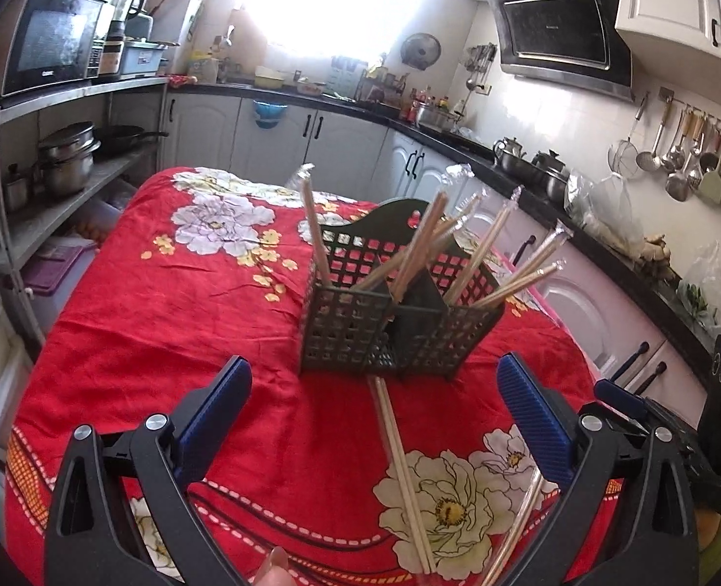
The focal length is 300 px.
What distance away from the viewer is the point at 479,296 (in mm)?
292

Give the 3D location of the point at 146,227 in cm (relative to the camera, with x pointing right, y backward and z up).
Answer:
(-31.7, -35.9, 9.1)

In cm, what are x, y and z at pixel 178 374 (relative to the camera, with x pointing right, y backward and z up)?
(-15.9, -22.4, -7.3)

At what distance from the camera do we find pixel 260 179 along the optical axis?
4.999 ft

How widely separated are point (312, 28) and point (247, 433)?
227.7 cm

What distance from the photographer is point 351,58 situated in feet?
5.289

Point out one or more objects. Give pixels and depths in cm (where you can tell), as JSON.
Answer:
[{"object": "dark lattice utensil holder", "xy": [395, 316]}, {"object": "red floral tablecloth", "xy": [164, 303], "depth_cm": 27.5}, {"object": "microwave", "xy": [51, 39]}]

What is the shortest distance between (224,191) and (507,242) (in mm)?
698

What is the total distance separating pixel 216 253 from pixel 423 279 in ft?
0.884

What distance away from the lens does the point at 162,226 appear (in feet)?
1.227

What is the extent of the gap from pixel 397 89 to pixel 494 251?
166.9 centimetres

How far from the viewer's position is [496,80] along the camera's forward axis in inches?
54.68

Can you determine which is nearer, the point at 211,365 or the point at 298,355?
the point at 211,365

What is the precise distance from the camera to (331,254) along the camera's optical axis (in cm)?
28.0

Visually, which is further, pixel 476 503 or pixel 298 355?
pixel 298 355

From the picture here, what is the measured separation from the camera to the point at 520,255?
0.680 metres

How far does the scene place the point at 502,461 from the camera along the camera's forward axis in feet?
0.793
